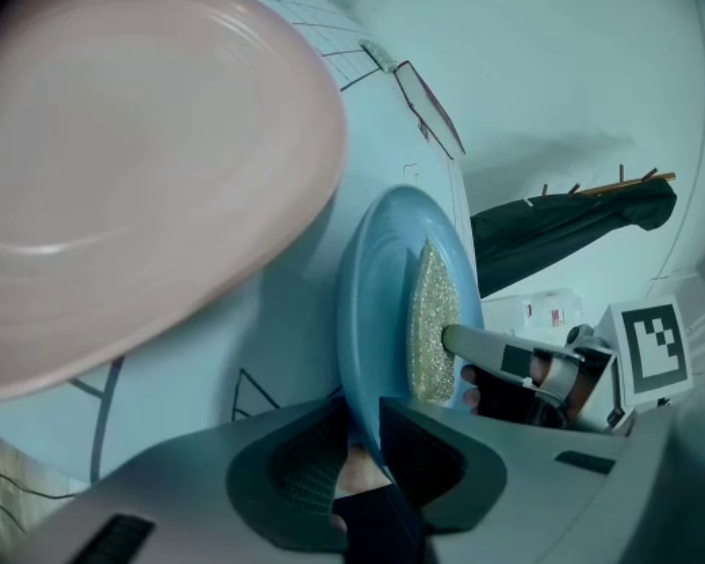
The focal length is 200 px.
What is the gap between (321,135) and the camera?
0.329 ft

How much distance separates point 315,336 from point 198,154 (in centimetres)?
10.2

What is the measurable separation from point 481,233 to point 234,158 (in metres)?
0.837

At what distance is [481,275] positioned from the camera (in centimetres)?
79.0

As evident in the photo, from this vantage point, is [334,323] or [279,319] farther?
[334,323]

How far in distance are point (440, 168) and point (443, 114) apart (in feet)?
0.684

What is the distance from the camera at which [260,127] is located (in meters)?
0.094

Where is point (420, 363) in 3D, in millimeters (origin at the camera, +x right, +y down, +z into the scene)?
(43, 51, 119)

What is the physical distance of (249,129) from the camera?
0.090 metres

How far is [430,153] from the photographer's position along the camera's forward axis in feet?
1.238

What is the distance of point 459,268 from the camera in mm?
231

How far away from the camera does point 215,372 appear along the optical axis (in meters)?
0.066

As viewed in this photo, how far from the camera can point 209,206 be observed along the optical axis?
0.071 meters

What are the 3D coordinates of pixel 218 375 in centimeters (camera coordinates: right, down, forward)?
(-5.2, 3.5, 6.7)

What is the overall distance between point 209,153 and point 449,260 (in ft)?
0.775

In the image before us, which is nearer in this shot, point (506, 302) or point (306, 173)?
point (306, 173)

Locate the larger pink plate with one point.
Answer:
(115, 181)

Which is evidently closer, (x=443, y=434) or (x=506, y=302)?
(x=443, y=434)
